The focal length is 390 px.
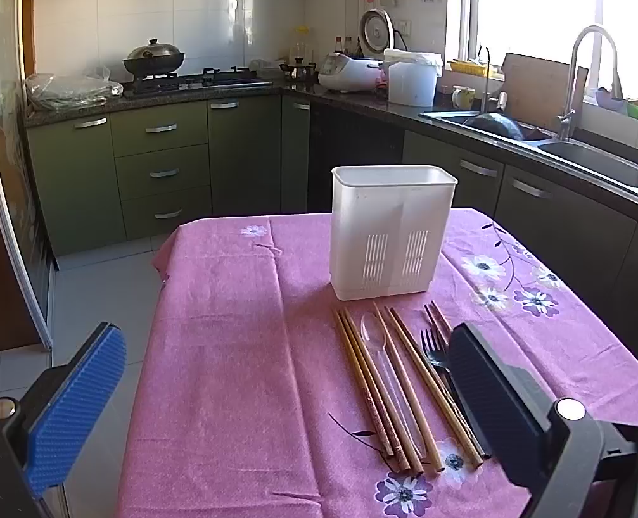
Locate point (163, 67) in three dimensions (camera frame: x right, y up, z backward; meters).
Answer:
(-0.755, 0.929, -1.629)

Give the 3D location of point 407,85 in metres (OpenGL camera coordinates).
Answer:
(0.357, 0.665, -1.383)

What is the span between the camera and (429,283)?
0.51m

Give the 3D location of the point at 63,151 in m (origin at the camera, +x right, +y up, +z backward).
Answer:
(-1.125, 0.454, -1.407)

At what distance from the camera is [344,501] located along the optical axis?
0.868 ft

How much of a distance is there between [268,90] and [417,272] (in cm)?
161.0

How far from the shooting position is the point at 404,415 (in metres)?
0.34

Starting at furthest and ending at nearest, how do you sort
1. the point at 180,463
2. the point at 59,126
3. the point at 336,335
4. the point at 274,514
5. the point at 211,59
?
the point at 211,59
the point at 59,126
the point at 336,335
the point at 180,463
the point at 274,514

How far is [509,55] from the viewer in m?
1.32

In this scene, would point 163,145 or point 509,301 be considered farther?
point 163,145

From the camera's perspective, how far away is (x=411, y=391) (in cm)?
36.3

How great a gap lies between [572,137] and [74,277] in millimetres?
2237

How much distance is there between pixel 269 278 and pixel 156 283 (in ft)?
4.38

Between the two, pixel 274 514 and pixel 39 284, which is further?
pixel 39 284

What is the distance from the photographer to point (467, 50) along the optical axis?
160.1 cm

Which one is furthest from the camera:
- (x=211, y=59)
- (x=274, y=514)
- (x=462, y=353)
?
(x=211, y=59)

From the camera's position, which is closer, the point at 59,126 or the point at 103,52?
the point at 59,126

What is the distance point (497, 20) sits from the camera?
55.81 inches

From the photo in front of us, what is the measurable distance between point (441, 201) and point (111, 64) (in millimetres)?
2094

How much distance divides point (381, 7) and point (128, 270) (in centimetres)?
190.9

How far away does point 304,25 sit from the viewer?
222.1cm

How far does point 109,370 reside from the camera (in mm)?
98

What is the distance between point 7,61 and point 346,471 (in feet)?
5.74
